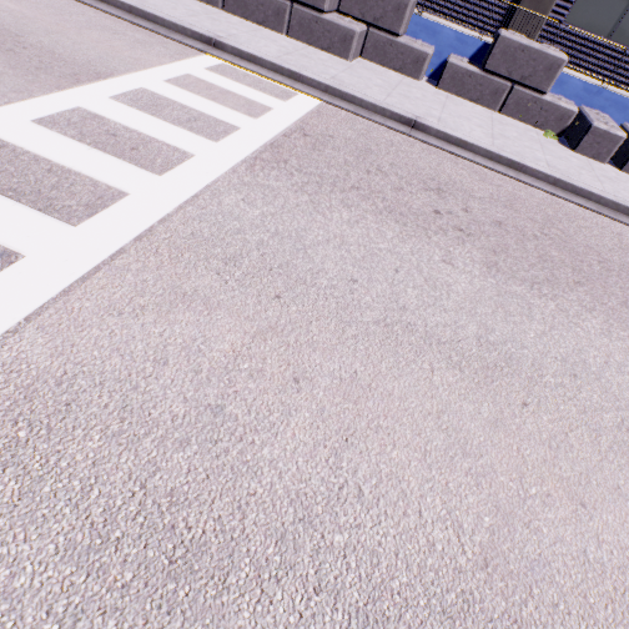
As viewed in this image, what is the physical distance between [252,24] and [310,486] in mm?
12478

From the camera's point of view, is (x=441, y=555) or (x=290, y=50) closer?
(x=441, y=555)

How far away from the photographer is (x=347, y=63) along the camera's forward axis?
35.1 ft

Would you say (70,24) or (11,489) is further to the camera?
(70,24)

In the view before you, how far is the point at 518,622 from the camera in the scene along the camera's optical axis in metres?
2.64

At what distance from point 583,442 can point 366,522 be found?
2.44 meters

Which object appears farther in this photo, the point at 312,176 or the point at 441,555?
the point at 312,176

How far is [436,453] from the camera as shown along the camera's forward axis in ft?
10.9

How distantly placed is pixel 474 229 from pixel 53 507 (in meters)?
6.18

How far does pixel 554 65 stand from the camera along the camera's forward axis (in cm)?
1012

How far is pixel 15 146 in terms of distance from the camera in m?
4.77

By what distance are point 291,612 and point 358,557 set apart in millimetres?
519

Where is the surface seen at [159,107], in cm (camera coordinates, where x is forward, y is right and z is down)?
(642, -250, -336)

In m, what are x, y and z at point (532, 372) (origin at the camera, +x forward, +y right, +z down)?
(4.30, 2.39, 0.63)

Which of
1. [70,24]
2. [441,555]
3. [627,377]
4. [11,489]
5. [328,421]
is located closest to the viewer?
[11,489]

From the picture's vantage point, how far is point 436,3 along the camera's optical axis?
12.2 meters

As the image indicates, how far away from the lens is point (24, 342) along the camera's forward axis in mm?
3138

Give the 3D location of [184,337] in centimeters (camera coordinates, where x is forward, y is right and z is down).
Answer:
(352, -112, 19)

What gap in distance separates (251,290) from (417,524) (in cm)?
253

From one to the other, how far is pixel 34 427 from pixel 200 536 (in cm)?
131

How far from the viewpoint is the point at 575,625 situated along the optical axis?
2.70 m

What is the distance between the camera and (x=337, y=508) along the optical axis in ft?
9.37

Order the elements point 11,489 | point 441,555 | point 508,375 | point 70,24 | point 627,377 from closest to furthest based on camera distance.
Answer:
1. point 11,489
2. point 441,555
3. point 508,375
4. point 627,377
5. point 70,24
